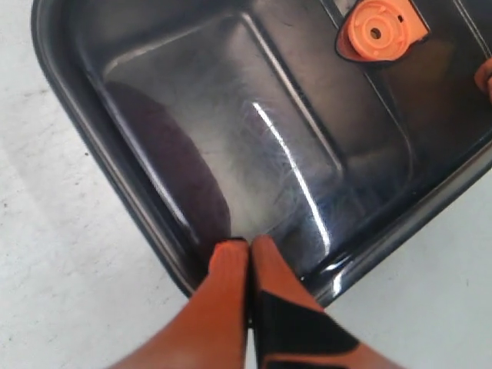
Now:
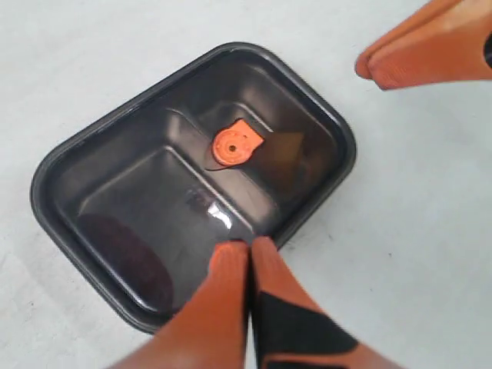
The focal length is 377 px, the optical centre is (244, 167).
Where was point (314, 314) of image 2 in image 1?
on the gripper
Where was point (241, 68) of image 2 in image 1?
out of view
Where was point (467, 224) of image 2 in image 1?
out of view
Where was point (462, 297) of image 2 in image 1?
out of view
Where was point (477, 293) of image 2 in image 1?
out of view
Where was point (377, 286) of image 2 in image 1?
[474, 261]
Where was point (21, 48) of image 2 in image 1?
out of view
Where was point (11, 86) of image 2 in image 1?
out of view
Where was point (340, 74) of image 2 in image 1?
out of view
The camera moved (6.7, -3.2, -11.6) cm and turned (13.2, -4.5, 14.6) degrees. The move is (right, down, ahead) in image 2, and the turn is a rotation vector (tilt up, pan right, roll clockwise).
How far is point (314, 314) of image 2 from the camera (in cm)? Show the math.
Match in image 1: it moves with the camera, so can't triangulate
Estimated depth ≈ 7.6 cm
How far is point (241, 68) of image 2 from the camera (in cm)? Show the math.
Match in image 1: out of view, so can't triangulate
Estimated depth ≈ 34.6 cm
